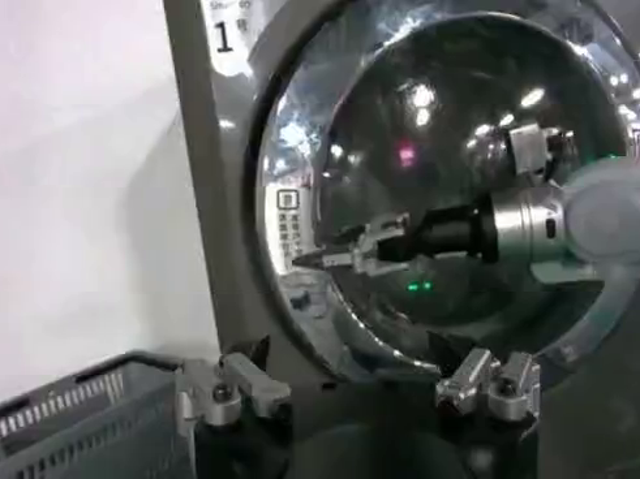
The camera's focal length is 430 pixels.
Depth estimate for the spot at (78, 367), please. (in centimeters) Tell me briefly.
The estimated depth of the spot at (78, 367) from the camera is 105.7 centimeters.
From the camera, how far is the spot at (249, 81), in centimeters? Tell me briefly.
In this image, the depth of the spot at (249, 81) is roughly 49.4 centimeters.
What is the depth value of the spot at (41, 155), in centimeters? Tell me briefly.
The camera is separated from the spot at (41, 155) by 102.7 centimeters.
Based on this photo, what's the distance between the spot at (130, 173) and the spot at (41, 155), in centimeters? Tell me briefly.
The 3D distance between the spot at (130, 173) and the spot at (41, 155) comes to 19.7 centimeters.
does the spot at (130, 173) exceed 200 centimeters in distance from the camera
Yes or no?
No
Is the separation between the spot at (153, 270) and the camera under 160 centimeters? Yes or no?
Yes
